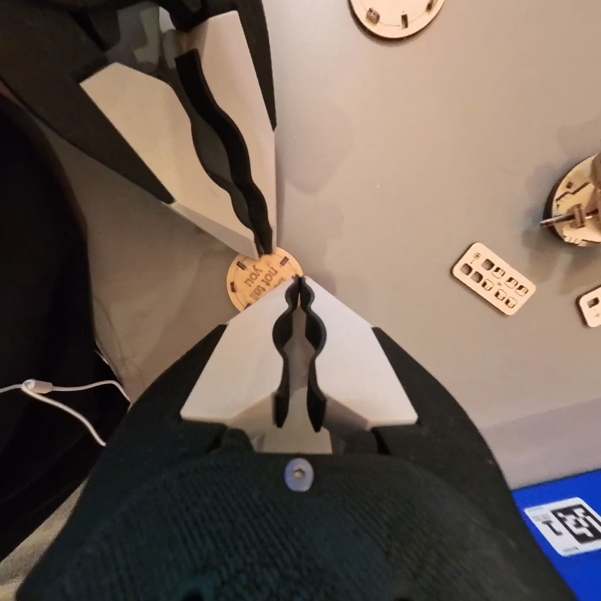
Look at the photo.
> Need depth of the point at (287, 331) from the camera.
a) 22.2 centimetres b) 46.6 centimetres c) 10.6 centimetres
c
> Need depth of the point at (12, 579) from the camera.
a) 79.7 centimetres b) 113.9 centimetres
b
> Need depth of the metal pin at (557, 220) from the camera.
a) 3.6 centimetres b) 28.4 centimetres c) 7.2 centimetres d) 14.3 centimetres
d
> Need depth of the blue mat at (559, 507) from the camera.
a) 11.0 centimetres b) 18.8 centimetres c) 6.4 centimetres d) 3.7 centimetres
b
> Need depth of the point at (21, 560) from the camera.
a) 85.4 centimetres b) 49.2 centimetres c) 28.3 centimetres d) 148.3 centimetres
a
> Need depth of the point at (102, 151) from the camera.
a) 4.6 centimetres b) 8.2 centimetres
b
